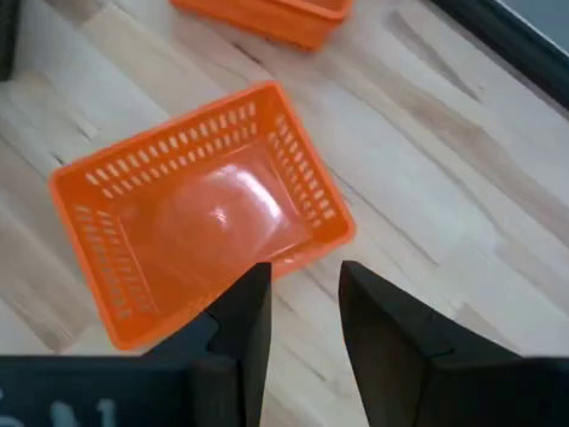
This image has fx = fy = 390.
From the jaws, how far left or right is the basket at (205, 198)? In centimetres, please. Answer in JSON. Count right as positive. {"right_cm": -5.9}
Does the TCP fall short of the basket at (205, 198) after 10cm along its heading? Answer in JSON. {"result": true}
